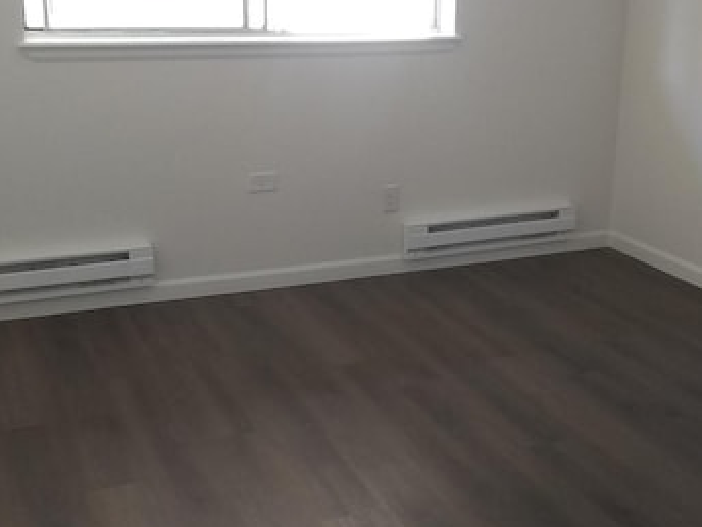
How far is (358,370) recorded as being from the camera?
3.27 meters

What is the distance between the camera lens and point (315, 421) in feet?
9.54

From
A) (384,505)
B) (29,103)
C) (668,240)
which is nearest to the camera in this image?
(384,505)

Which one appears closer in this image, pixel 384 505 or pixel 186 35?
pixel 384 505

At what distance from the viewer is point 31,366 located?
10.8ft

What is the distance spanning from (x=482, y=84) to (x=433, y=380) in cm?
160

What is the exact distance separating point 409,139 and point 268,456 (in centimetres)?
186

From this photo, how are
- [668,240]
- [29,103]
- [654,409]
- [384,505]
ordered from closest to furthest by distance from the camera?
[384,505], [654,409], [29,103], [668,240]

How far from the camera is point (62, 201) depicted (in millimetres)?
3645

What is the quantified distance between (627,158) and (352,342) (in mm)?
1860

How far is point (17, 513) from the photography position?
245 centimetres

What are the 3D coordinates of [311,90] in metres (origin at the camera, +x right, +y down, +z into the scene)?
(-0.17, -0.73, 3.87)

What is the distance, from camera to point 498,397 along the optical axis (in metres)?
3.07

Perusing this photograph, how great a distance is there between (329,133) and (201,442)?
1638 mm

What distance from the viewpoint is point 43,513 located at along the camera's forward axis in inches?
96.5

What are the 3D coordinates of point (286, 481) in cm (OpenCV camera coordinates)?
(-18, 60, 258)

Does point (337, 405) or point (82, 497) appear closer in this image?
point (82, 497)

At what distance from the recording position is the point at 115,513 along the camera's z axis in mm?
2445

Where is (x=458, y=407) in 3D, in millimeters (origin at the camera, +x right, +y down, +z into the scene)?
(354, 471, 3006)

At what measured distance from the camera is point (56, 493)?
2543mm

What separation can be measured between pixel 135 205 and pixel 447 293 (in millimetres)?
1377

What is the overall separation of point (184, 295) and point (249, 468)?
1411 millimetres
